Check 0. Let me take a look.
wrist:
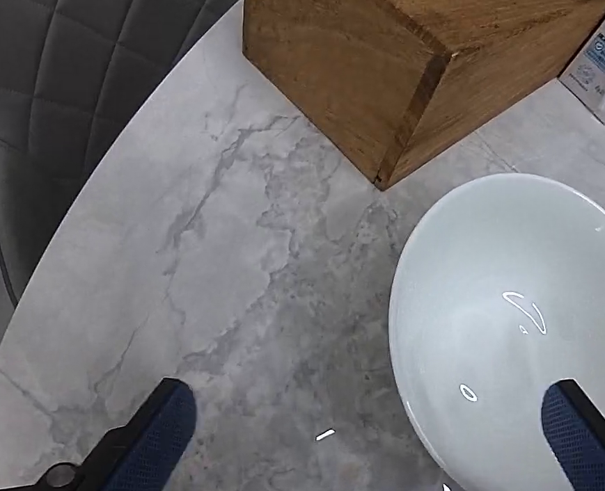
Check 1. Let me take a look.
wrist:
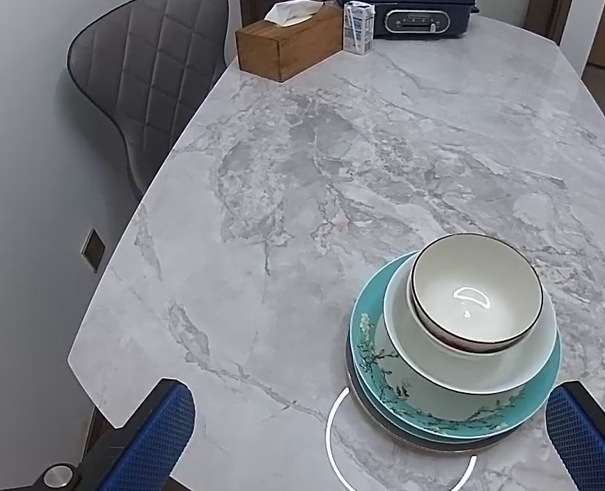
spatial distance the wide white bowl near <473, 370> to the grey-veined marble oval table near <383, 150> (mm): 414
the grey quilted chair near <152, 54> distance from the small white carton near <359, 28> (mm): 503
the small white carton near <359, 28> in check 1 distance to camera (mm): 837
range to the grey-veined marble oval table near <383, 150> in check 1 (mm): 655
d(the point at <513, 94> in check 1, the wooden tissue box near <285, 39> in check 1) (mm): 469
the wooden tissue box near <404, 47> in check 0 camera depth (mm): 139
